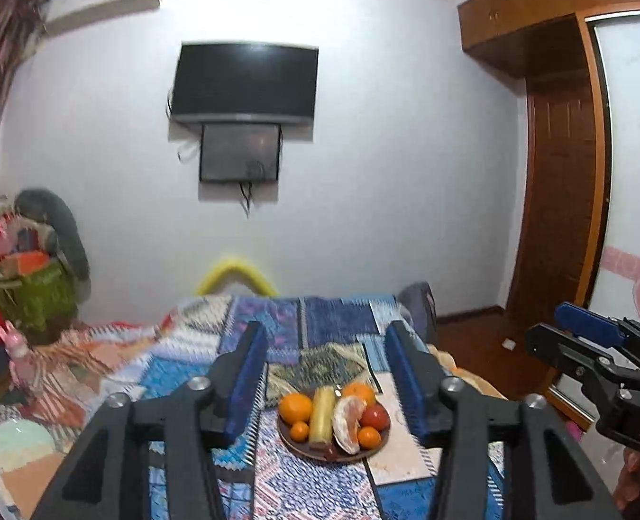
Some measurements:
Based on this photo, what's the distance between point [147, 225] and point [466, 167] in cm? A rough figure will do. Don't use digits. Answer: One hundred ninety-seven centimetres
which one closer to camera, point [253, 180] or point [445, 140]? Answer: Point [253, 180]
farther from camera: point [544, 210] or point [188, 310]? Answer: Point [544, 210]
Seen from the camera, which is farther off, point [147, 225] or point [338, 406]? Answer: Point [147, 225]
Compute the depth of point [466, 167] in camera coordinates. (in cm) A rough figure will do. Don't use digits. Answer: One hundred seventy-one centimetres
